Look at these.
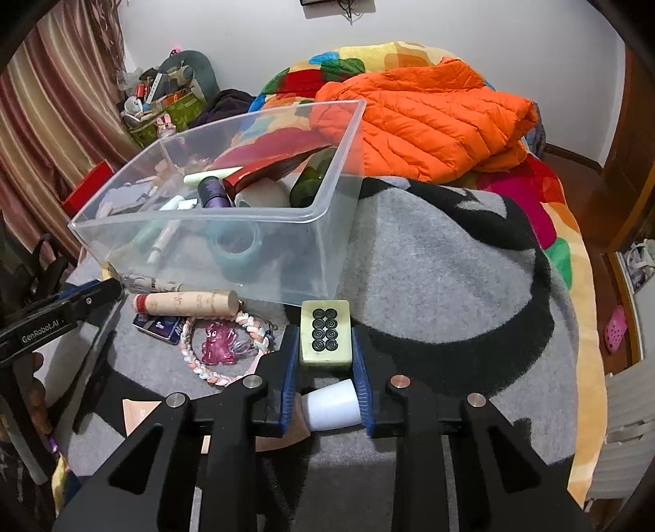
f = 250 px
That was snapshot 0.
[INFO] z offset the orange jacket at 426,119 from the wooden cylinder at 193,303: 197 mm.
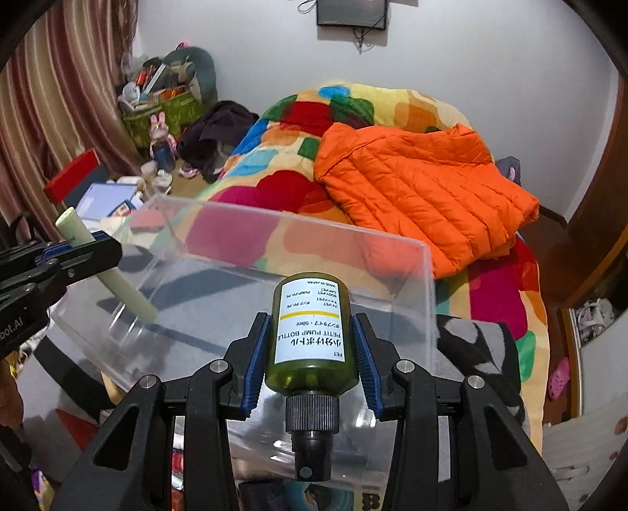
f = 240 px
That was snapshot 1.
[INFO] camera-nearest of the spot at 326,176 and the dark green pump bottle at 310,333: The dark green pump bottle at 310,333.
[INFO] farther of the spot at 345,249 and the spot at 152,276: The spot at 152,276.
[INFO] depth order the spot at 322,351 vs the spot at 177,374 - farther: The spot at 177,374.
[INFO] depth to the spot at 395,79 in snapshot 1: 1109 mm.
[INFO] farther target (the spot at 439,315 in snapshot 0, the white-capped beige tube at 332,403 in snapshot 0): The spot at 439,315 in snapshot 0.
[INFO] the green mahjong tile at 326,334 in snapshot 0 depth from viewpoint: 117 mm.
